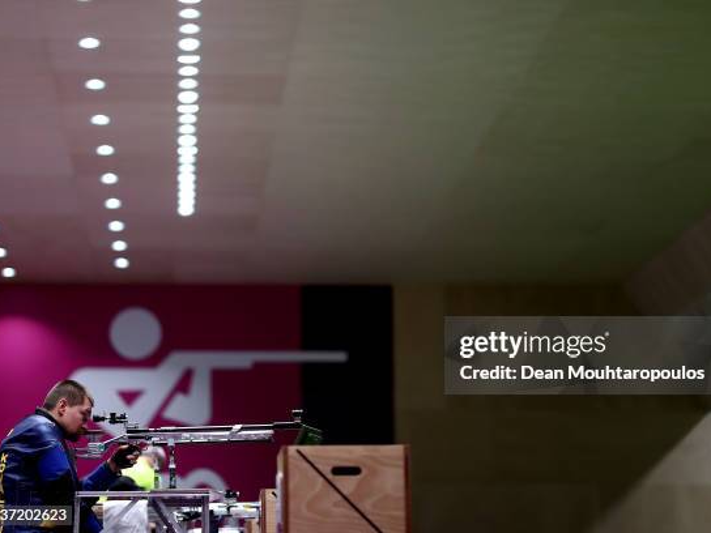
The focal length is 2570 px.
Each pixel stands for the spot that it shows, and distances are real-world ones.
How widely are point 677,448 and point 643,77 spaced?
7.18 metres

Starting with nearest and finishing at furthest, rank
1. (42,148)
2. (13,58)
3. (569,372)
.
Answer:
(13,58)
(42,148)
(569,372)

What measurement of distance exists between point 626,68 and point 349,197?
419 centimetres

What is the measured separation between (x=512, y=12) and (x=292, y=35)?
1051mm

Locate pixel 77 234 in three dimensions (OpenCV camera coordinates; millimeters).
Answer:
(-1816, -209, 16840)

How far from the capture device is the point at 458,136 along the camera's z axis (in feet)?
45.5

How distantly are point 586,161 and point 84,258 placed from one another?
430 centimetres

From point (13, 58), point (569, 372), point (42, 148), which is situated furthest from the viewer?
point (569, 372)

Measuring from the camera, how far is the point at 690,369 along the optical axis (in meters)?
18.6

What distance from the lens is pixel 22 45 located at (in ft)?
36.8

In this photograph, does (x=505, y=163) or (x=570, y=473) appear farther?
(x=570, y=473)

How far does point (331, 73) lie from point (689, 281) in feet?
21.5

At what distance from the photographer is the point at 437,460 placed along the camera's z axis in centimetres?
1884

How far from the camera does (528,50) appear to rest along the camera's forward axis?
1147 centimetres

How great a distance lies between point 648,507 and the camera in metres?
18.9

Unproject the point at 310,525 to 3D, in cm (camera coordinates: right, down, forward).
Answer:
(-11, 61, 607)

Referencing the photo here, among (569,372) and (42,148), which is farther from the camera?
(569,372)

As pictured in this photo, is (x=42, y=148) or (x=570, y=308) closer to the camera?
(x=42, y=148)

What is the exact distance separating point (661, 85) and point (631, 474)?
22.7ft

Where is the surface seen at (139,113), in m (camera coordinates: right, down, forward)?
(-1.10, -0.78, 13.04)

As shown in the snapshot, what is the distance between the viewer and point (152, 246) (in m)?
17.3

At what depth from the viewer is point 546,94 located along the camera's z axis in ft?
41.6

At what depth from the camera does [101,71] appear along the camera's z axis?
1191 cm
